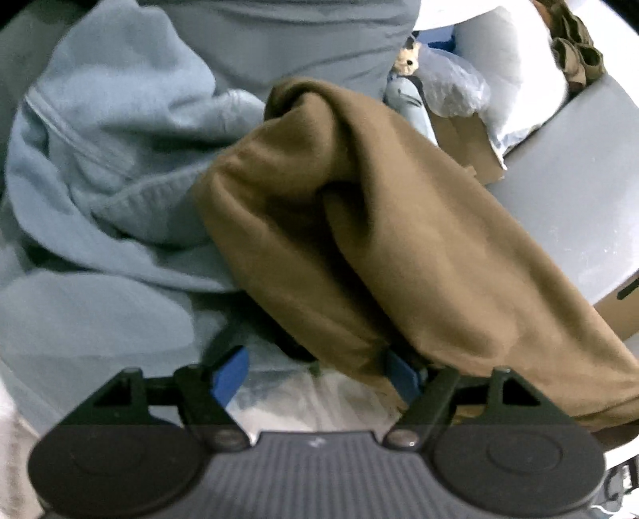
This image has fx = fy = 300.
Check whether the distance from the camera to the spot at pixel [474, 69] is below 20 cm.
No.
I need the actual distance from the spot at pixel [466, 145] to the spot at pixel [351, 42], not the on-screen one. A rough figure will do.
51 cm.
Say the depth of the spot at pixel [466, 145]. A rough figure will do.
61 cm.
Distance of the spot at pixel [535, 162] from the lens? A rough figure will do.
58 cm.
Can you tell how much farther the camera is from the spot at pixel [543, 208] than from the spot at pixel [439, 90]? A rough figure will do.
9 cm.
